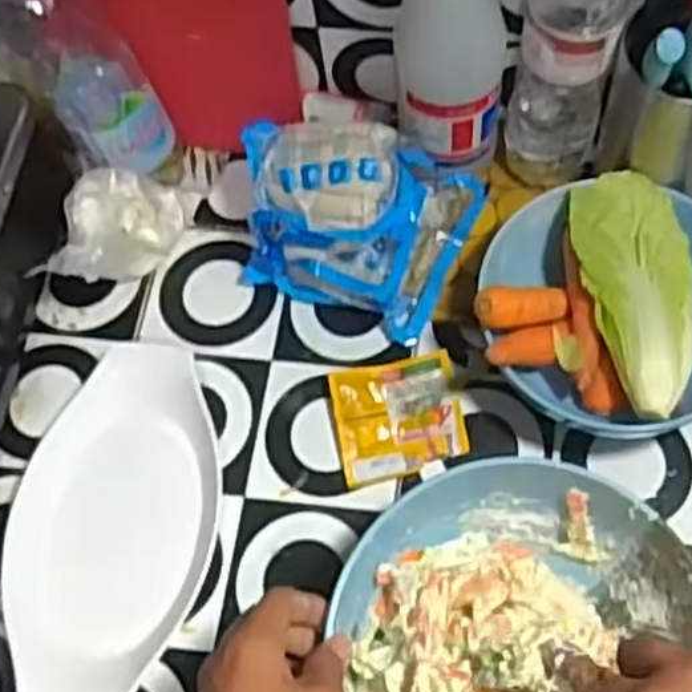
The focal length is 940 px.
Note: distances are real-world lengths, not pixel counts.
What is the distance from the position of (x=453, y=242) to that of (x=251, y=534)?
0.809 feet

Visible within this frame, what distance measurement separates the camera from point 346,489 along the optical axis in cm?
62.8

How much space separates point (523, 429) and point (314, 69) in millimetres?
318

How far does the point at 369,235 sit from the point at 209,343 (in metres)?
0.15

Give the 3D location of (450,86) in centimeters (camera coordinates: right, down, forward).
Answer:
(6.9, -16.8, 60.6)

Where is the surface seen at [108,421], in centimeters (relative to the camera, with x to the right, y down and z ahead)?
(-15.7, 5.0, 64.4)

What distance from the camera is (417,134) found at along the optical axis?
0.66m

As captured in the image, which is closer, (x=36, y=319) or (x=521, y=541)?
(x=521, y=541)

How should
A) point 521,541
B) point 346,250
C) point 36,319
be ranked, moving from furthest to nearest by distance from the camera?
point 36,319, point 346,250, point 521,541

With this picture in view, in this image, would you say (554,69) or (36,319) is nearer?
(554,69)

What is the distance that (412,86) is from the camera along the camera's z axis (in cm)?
61.8

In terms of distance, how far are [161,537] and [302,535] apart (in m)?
0.09

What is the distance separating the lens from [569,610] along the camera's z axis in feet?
1.85

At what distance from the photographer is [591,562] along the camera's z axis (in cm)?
55.5

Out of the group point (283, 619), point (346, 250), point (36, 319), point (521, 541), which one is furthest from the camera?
point (36, 319)

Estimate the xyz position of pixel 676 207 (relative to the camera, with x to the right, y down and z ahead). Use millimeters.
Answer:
(219, -92, 606)

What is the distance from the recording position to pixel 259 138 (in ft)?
2.18

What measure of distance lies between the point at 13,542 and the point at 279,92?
0.35 meters

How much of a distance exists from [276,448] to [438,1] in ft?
1.01

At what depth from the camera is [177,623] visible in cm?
58.6

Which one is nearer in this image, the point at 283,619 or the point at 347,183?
the point at 283,619

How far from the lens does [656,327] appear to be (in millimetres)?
553

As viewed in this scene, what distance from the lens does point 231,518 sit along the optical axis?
2.066 ft
